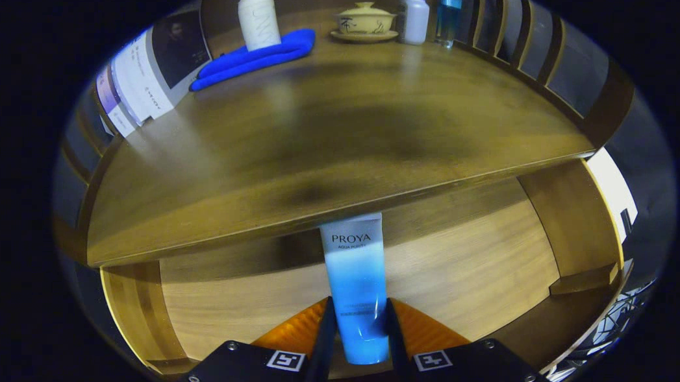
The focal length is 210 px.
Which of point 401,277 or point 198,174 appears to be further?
point 401,277

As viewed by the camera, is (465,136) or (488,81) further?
(488,81)

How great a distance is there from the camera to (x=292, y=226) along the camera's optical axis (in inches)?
3.18

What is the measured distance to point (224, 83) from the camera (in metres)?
0.171

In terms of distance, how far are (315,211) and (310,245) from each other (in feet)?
0.393

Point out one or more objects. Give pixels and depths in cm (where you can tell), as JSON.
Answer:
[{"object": "folded blue cloth", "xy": [256, 58]}, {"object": "wooden countertop", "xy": [328, 146], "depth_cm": 9.8}, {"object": "saucer", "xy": [364, 37]}, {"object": "open drawer", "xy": [471, 275], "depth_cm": 15.8}, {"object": "small blue bottle", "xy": [448, 19]}, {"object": "blue-and-white tube", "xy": [356, 275], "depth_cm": 11.2}]

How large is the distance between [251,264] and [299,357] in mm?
145

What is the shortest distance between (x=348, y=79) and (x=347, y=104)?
0.044m

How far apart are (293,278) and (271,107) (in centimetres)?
16.0

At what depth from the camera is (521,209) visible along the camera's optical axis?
18.5 centimetres

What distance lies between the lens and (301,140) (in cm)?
10.2

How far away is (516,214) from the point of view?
0.183m

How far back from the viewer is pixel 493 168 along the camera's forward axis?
85mm

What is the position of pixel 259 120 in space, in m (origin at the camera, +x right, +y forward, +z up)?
(-0.050, 0.118, 0.051)

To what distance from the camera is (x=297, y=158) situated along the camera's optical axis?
9.6 centimetres

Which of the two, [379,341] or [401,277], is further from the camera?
[401,277]

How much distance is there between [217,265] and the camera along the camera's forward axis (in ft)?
0.594

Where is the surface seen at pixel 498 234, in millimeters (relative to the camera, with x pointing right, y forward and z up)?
(167, 175, -48)
